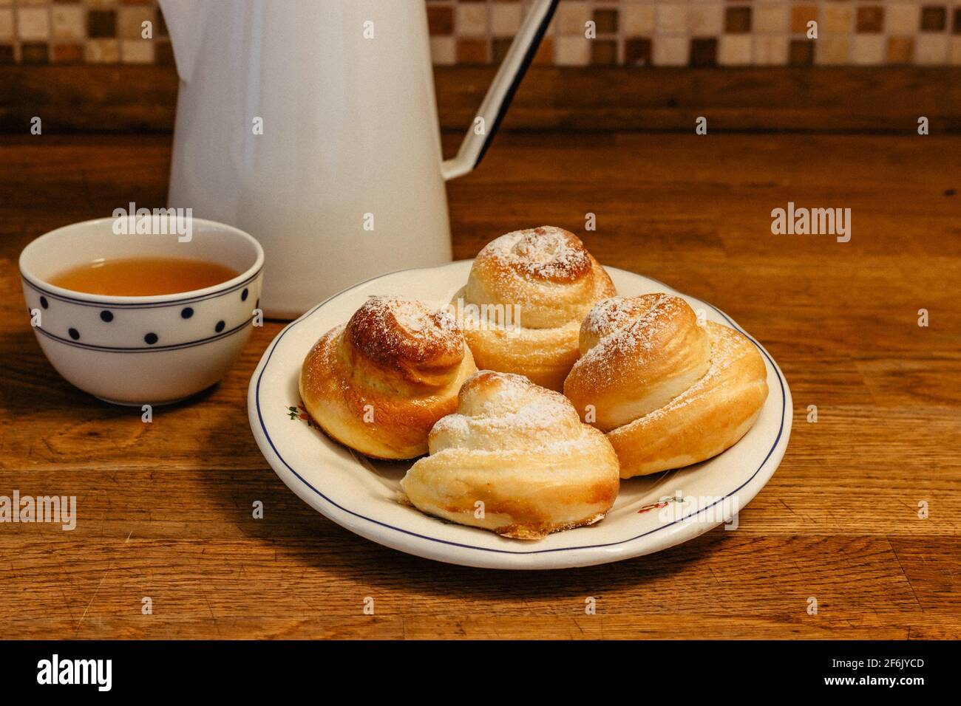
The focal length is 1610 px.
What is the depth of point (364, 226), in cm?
91.2
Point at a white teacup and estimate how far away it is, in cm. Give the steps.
Pixel: (141, 323)
Endpoints: (28, 310), (253, 312)
Apparent size = sqrt((253 - 28)^2 + (312 - 310)^2) = 225 px
Physical size ≈ 11.4 cm
Depth = focal length * physical size / apparent size = 1610 * 11.4 / 225 = 81.6 cm
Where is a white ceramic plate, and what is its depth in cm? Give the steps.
Pixel: (463, 545)
Endpoints: (252, 422), (755, 491)
Apparent size = sqrt((755 - 252)^2 + (491 - 422)^2) = 508 px
Physical size ≈ 23.0 cm
Depth = focal length * physical size / apparent size = 1610 * 23.0 / 508 = 72.9 cm
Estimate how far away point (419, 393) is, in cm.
76.3
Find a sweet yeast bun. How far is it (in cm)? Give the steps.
Pixel: (514, 461)
Endpoints: (414, 463), (616, 470)
Apparent size = sqrt((616 - 414)^2 + (470 - 463)^2) = 202 px
Physical size ≈ 8.8 cm
Depth = focal length * physical size / apparent size = 1610 * 8.8 / 202 = 70.1 cm
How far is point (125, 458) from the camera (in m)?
0.796
